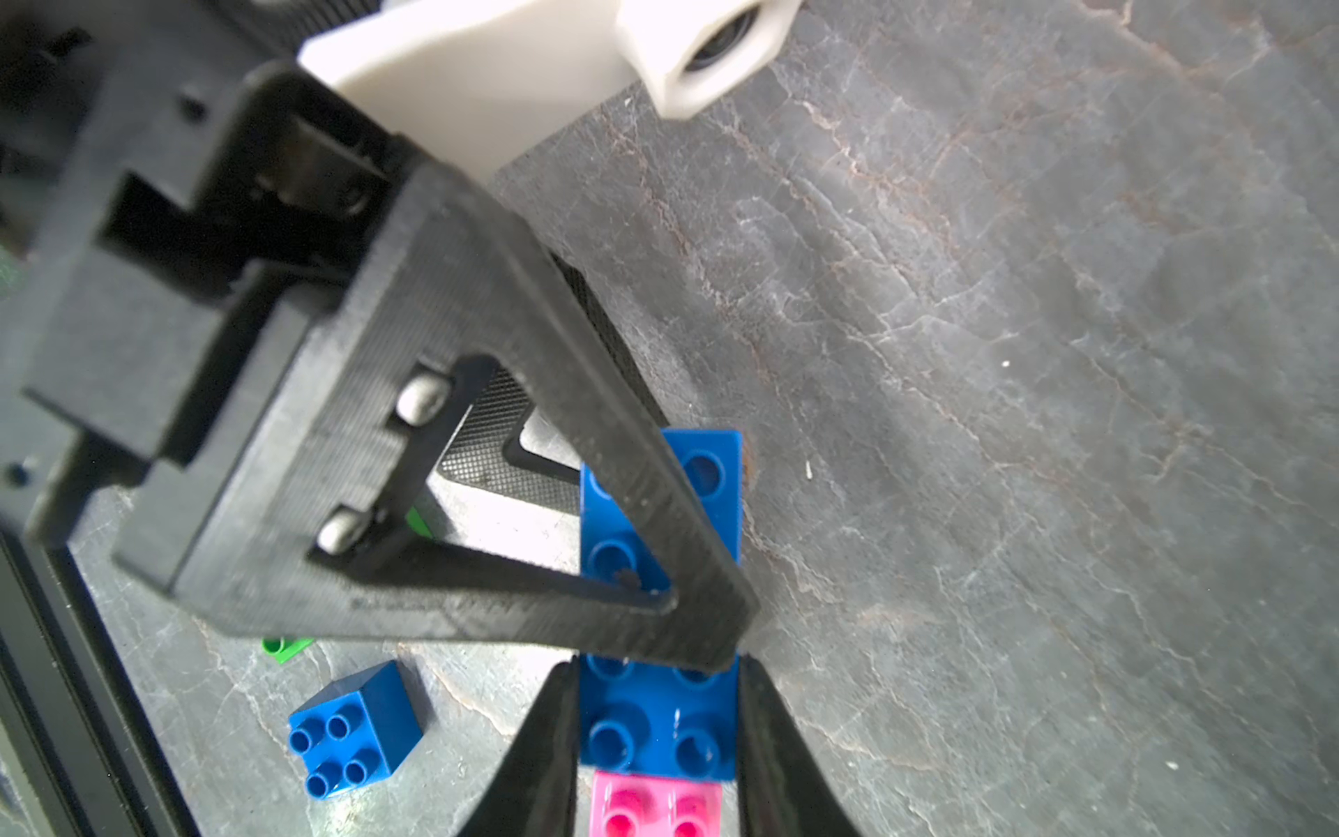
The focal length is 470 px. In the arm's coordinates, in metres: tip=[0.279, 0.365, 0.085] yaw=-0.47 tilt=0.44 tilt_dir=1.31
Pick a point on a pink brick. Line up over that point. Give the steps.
Pink brick: at (656, 804)
Spot straight below the gripper: (661, 685)
Offset right in the picture ≈ 0.000 m
Offset up in the picture ≈ -0.021 m
Picture right, in the arm's axes = (cos(yaw), sin(yaw)) = (cos(-0.47), sin(-0.47)) = (0.892, -0.453)
Picture up, in the arm's axes = (-sin(yaw), cos(yaw)) = (0.453, 0.892)
Move = offset right × picture right + offset up × picture up = 0.000 × (0.892, -0.453) + (-0.021) × (0.453, 0.892) = (-0.010, -0.019) m
New position = tip + move = (0.279, 0.365) + (-0.010, -0.019) = (0.269, 0.346) m
Distance to move = √((-0.010)² + (-0.019)²) = 0.021 m
Lined up to begin with (within 0.02 m)? 0.021 ≥ 0.02, so no
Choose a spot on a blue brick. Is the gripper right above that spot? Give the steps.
Blue brick: at (660, 724)
Spot straight below the gripper: (661, 685)
Offset right in the picture ≈ 0.000 m
Offset up in the picture ≈ -0.003 m
Picture right, in the arm's axes = (cos(yaw), sin(yaw)) = (cos(-0.47), sin(-0.47)) = (0.892, -0.453)
Picture up, in the arm's axes = (-sin(yaw), cos(yaw)) = (0.453, 0.892)
Move = offset right × picture right + offset up × picture up = 0.000 × (0.892, -0.453) + (-0.003) × (0.453, 0.892) = (-0.001, -0.003) m
New position = tip + move = (0.279, 0.365) + (-0.001, -0.003) = (0.278, 0.362) m
Distance to move = √((-0.001)² + (-0.003)²) = 0.003 m
Lined up (within 0.02 m)? 0.003 < 0.02, so yes
